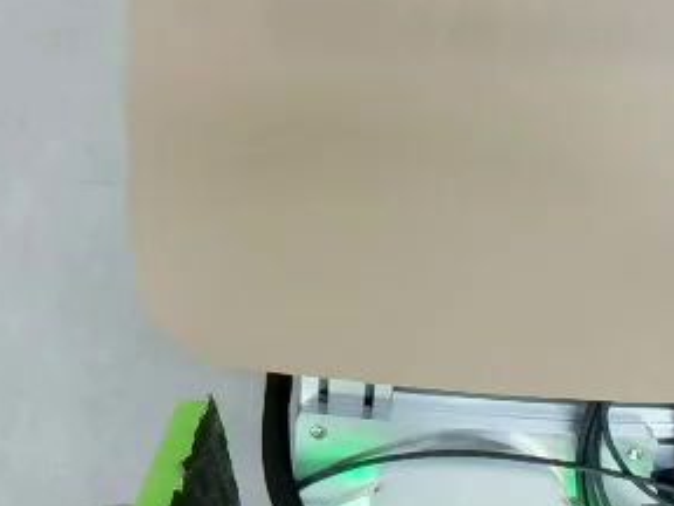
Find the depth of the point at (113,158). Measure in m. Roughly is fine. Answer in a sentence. As far as I can tell, the point at (113,158) is 1.2 metres from the camera.
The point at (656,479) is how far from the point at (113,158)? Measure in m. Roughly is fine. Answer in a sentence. Measured point to point, the point at (113,158) and the point at (656,479) are 1.0 metres apart.
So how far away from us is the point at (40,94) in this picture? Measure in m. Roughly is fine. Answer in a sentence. The camera sees the point at (40,94) at a depth of 1.2 metres.
